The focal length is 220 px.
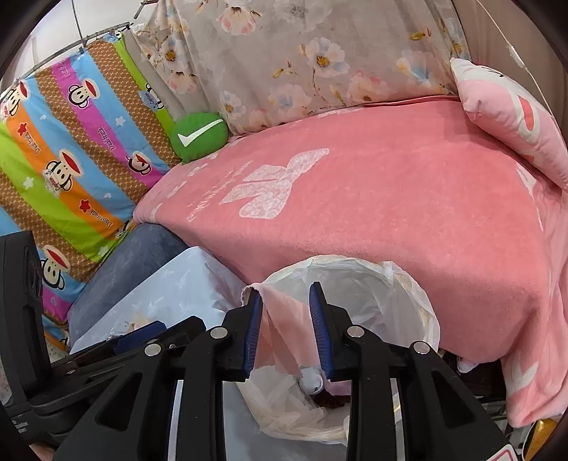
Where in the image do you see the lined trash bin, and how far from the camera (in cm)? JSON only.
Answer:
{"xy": [418, 301], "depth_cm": 20.8}

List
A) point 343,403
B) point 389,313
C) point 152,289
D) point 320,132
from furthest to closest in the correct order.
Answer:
point 320,132 > point 152,289 > point 343,403 > point 389,313

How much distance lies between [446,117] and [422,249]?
18.81 inches

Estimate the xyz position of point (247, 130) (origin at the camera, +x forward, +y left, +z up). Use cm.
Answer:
(111.3, 21.4, 60.6)

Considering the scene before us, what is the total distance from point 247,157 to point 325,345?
765 millimetres

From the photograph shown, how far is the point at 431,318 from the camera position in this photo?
18.5cm

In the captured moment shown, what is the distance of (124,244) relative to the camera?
89.9cm

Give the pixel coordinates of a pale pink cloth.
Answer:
(284, 319)

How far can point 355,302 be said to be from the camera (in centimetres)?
35.7

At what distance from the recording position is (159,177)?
3.588ft

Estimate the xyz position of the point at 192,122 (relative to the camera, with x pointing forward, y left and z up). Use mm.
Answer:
(1087, 551, 687)

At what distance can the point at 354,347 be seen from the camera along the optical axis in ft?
0.24

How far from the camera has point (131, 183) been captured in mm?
948

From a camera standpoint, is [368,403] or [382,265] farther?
[382,265]

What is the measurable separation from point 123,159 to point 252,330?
4.067 ft

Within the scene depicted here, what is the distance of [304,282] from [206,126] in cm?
115.7

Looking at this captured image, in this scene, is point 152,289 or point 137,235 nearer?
point 152,289

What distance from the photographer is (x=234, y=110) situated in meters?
1.00

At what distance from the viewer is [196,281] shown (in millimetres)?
436
